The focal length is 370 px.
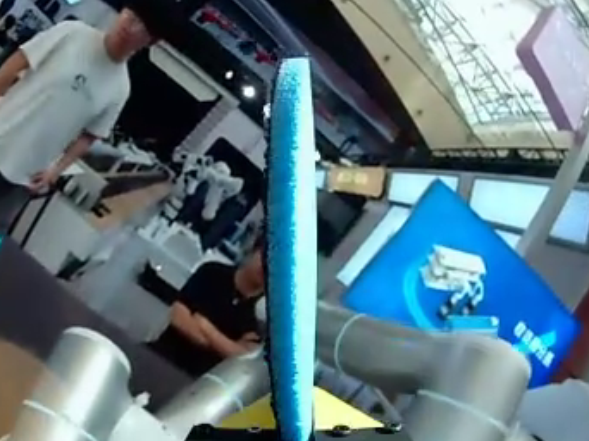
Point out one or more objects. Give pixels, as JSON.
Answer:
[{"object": "insole", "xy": [290, 293]}]

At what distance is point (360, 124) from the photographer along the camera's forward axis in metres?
5.702

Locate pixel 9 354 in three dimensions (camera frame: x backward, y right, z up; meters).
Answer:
(-0.484, -0.527, -0.231)

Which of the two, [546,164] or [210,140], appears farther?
[210,140]

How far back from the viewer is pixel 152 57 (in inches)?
188.03

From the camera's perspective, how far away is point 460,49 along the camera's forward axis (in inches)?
172.28

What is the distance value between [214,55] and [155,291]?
3.613 meters

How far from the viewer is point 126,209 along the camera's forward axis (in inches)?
126.43

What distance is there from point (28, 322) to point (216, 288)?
1.031 m

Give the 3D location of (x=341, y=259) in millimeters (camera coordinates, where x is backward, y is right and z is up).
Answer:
(-5169, 677, -552)

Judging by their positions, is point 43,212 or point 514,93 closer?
point 43,212

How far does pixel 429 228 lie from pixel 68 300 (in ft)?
4.189

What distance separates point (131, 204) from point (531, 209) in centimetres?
387.8

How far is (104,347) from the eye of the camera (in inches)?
13.42

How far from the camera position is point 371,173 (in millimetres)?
5762

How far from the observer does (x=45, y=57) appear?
0.952m

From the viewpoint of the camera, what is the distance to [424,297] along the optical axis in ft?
4.447

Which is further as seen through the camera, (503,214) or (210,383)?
(503,214)
